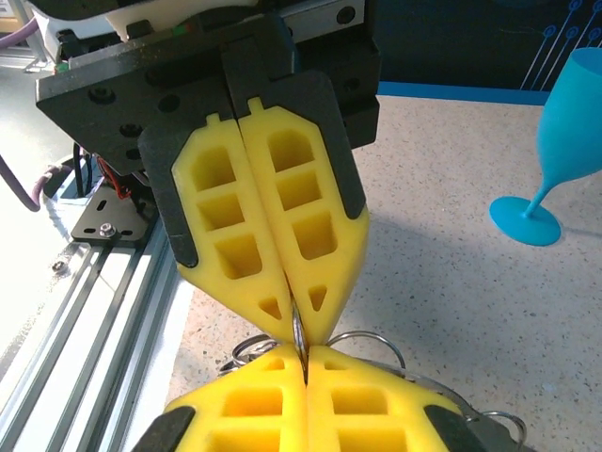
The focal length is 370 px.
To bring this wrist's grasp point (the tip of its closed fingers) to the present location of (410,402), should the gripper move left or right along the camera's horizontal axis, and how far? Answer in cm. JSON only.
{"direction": "right", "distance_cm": 1.8}

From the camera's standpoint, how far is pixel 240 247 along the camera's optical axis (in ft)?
0.32

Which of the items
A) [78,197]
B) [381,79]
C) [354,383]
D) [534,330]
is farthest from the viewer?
[381,79]

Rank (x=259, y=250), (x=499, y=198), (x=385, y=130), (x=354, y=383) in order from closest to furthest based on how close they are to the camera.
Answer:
(x=354, y=383), (x=259, y=250), (x=499, y=198), (x=385, y=130)

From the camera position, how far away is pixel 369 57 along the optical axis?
12.3cm

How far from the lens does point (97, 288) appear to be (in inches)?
12.30

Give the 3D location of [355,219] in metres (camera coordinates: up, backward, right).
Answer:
(0.003, -0.095, 0.014)

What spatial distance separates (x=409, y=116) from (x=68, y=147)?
0.47 m

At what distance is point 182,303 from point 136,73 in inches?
9.63

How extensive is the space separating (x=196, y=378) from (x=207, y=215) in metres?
0.21

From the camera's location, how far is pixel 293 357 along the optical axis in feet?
0.27

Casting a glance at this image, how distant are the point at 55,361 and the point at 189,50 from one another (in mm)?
269

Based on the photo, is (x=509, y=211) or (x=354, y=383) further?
(x=509, y=211)

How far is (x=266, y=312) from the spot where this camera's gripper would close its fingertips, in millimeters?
17

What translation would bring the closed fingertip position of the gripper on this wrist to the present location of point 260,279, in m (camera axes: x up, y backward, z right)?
(0.022, -0.001, -0.012)

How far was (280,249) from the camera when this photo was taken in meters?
0.09

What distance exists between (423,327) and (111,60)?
0.28 m

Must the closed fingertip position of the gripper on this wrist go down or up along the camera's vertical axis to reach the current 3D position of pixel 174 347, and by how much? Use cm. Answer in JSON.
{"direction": "down", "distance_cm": 5.6}

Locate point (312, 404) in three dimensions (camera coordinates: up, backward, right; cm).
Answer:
(-3.1, -6.4, 0.2)

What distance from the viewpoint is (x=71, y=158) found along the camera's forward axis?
43.4cm

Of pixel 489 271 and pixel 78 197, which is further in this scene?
pixel 78 197

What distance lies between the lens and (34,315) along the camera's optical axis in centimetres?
29.1

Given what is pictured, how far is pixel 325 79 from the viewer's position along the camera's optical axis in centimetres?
9.7

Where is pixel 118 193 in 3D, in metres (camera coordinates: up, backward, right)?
(0.035, -0.355, -0.178)

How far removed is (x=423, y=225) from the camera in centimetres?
38.8

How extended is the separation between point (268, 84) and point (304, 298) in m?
0.06

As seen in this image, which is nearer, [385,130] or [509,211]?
[509,211]
